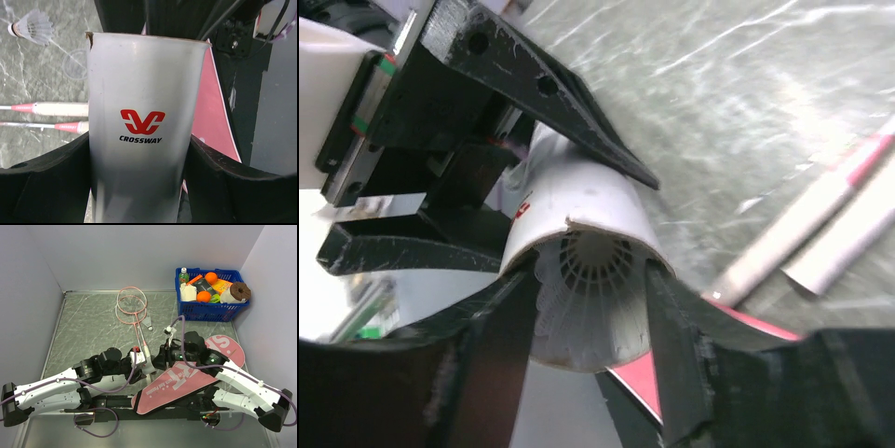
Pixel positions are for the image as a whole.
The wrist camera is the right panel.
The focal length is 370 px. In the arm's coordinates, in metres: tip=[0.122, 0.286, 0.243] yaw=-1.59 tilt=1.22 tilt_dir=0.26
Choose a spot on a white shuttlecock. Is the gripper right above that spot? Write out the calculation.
White shuttlecock: at (592, 313)
Going straight down, the gripper lands at: (620, 272)
Error right in the picture ~ -0.009 m
Error up in the picture ~ -0.018 m
Picture right, in the arm's axes = (cos(yaw), sin(yaw)) = (cos(-1.59), sin(-1.59)) = (-0.019, -1.000)
Picture up, in the arm's axes = (-sin(yaw), cos(yaw)) = (1.000, -0.019)
Move = error right * picture right + error up * picture up = -0.009 * (-0.019, -1.000) + (-0.018) * (1.000, -0.019) = (-0.018, 0.009) m
Target = tip + move = (0.122, 0.286) + (-0.018, 0.009) = (0.104, 0.295) m
Length of the move = sqrt((-0.018)**2 + 0.009**2) = 0.02012 m
Lined up (within 0.02 m)? 0.02012 >= 0.02, so no
